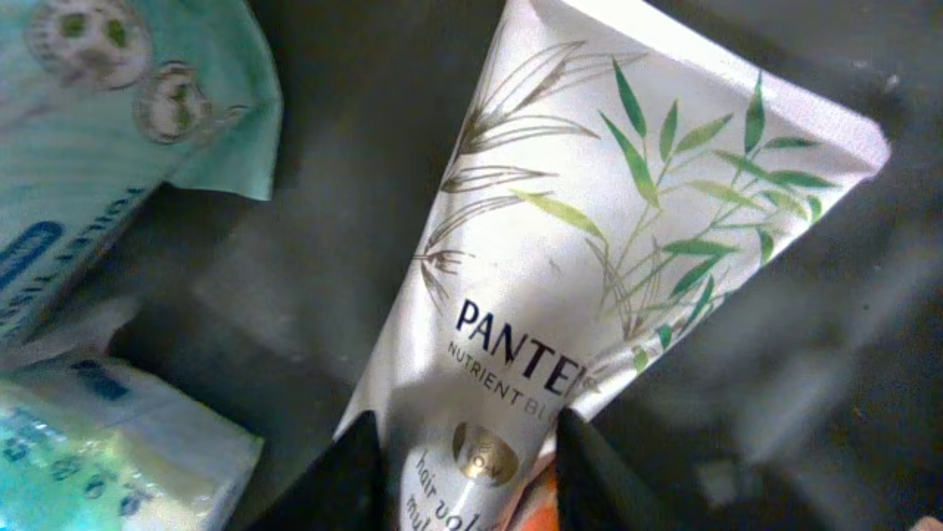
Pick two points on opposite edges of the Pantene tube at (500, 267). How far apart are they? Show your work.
Actual span ≈ 12.0 cm
Endpoints: (340, 421), (728, 52)
Span in pixels = √((728 − 340)² + (421 − 52)²) = 535 px
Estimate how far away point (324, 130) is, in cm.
10.7
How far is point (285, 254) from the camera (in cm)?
11.3
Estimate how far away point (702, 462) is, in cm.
12.0
